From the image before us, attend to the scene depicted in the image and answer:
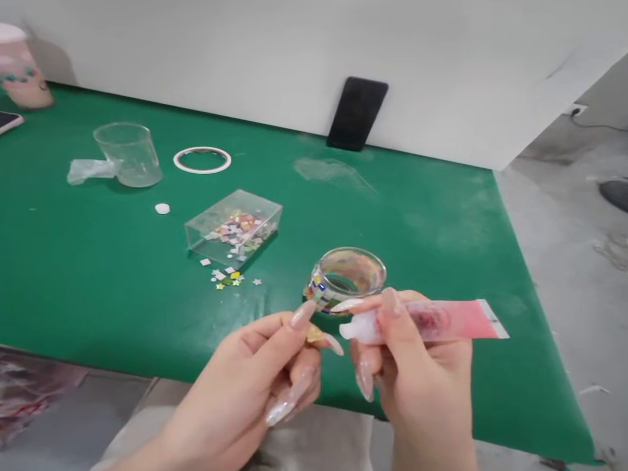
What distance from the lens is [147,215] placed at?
0.43 meters

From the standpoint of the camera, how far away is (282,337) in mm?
174

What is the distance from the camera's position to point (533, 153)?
189.9 centimetres

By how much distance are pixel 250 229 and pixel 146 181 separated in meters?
0.20

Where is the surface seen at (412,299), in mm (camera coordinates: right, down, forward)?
(57, 49, 186)

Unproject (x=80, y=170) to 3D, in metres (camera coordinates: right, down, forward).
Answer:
(-0.341, -0.127, 0.451)

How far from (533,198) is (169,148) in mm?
2059

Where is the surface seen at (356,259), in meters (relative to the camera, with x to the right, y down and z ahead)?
(0.047, 0.035, 0.358)

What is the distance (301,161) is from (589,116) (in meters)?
2.15

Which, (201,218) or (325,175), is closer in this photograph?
(201,218)

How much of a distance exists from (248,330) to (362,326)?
0.08 meters

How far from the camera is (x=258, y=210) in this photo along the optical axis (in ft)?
1.42

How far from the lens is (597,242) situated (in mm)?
1748

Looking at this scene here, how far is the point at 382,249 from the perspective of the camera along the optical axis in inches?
18.12

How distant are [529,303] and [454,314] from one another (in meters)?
0.34

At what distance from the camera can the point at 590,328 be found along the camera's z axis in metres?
1.36

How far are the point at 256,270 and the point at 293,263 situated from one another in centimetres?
4.9

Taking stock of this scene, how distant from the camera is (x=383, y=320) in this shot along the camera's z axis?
0.17 metres

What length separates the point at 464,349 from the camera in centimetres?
17.6
